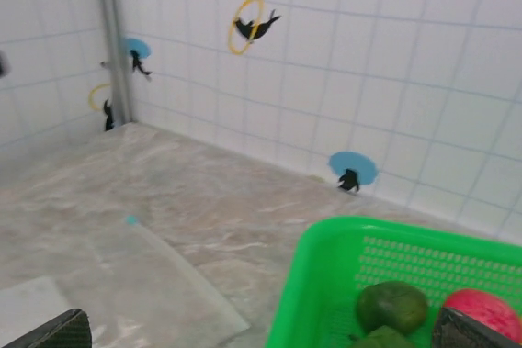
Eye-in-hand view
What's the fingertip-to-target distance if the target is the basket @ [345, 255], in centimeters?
About 31.9 cm
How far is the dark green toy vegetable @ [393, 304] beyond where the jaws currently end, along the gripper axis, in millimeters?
About 200 mm
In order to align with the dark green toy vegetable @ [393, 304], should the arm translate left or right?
Right
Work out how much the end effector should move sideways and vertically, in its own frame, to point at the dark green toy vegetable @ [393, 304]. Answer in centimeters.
Right: 13.2 cm, down: 17.4 cm
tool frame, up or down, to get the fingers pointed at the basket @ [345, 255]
Down
